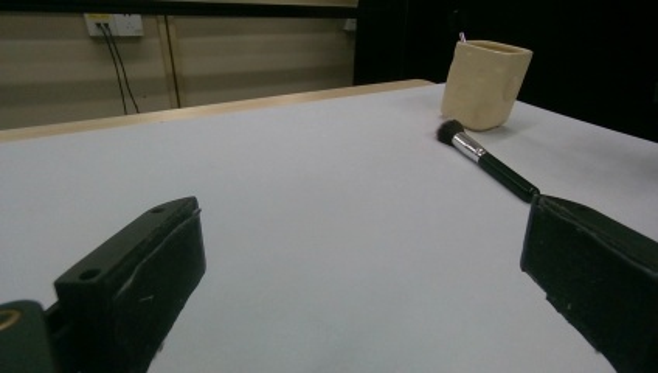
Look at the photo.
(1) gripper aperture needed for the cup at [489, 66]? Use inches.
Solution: 3.7 in, roughly.
